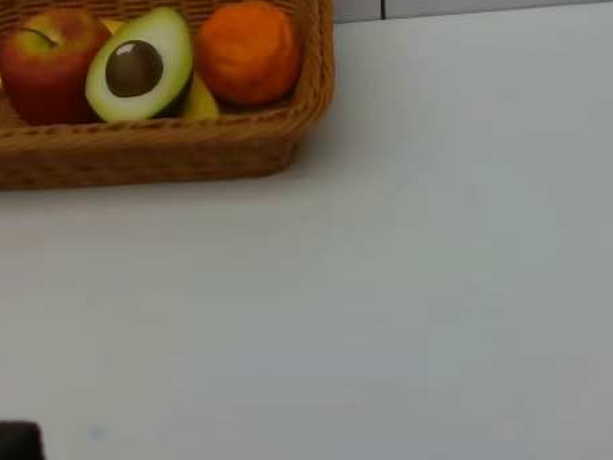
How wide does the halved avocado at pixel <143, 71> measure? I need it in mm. 66 mm
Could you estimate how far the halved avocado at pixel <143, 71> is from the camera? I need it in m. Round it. 0.51 m
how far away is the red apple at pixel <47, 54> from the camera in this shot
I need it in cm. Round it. 53 cm
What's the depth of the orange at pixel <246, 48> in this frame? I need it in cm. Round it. 55 cm
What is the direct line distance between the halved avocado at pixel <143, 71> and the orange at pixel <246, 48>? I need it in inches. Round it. 3 in
